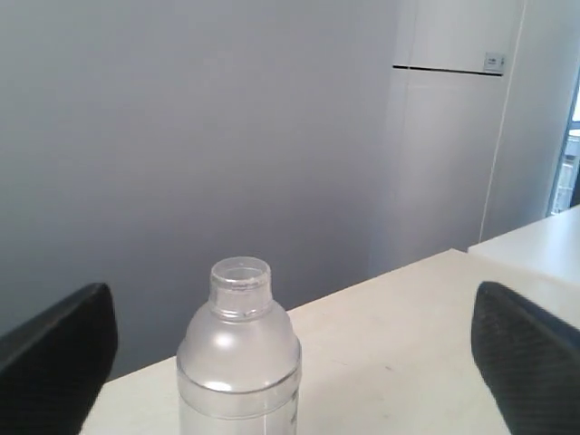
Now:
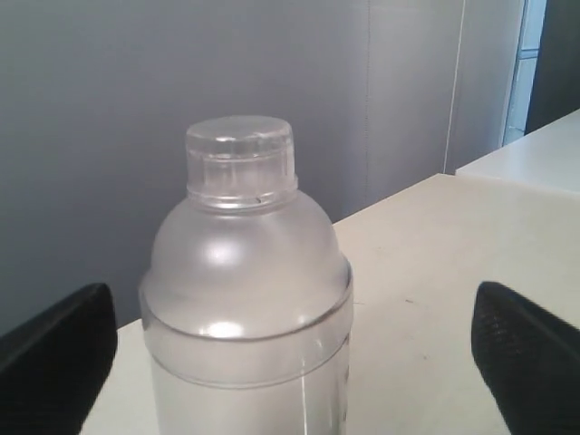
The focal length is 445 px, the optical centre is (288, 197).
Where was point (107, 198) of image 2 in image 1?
[164, 247]
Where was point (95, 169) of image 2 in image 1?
[158, 224]
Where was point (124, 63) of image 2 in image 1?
[191, 144]
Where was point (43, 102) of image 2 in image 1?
[127, 173]
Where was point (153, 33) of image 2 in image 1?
[216, 121]
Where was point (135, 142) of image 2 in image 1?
[191, 204]
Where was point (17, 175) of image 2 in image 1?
[101, 226]
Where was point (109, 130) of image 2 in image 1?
[172, 194]
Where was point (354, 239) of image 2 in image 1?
[357, 309]
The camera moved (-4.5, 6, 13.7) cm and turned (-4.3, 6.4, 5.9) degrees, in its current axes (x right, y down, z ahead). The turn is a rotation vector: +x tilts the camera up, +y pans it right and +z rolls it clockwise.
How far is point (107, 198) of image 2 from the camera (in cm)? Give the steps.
In image 1: (164, 247)
Lens distortion: small
With the camera's turn undone = (164, 247) rotated by (4.3, -6.4, -5.9) degrees = (114, 230)
Shift in y = 230 − 198 = 32 px
Pixels from centre = 230 − 197 = 33 px
Depth = (focal length × move down − pixels from centre × move ahead) / shift = (445 × 6 − 33 × 13.7) / 32 = (2670 − 452.1) / 32 = 2217.9 / 32 = 69.3 cm
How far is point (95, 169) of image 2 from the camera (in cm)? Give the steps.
In image 1: (158, 224)
Lens distortion: small
With the camera's turn undone = (158, 224) rotated by (4.3, -6.4, -5.9) degrees = (104, 207)
Shift in y = 207 − 169 = 38 px
Pixels from centre = 207 − 197 = 10 px
Depth = (focal length × move down − pixels from centre × move ahead) / shift = (445 × 6 − 10 × 13.7) / 38 = (2670 − 137) / 38 = 2533 / 38 = 66.7 cm
